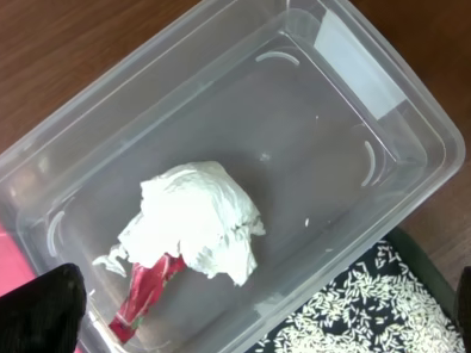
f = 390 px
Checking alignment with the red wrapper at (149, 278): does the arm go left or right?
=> left
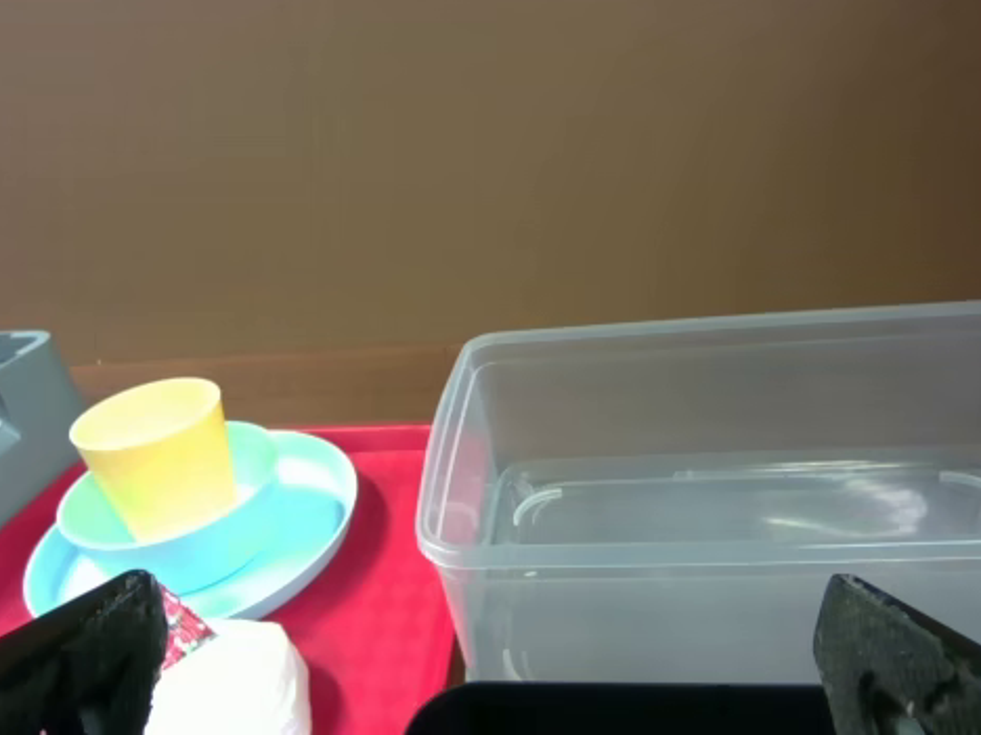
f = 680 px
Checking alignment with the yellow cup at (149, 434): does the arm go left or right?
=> left
